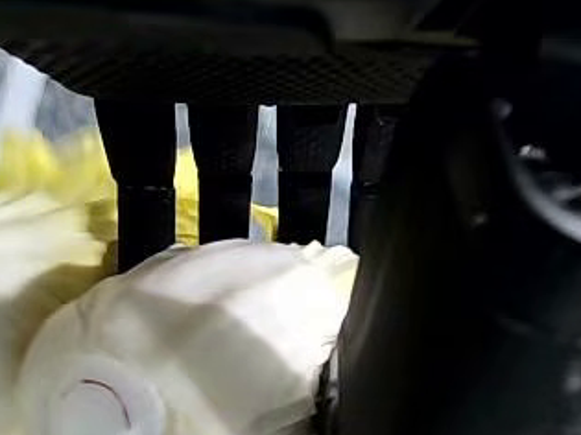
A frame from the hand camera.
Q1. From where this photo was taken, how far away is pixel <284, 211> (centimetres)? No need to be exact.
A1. ~14 cm.

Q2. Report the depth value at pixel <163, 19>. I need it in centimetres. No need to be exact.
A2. ~6 cm.

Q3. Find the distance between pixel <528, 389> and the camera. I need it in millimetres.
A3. ~55 mm.

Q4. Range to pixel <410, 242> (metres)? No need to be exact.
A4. ~0.06 m.

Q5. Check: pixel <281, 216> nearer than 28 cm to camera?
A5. Yep.

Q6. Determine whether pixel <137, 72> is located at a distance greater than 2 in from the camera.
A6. Yep.

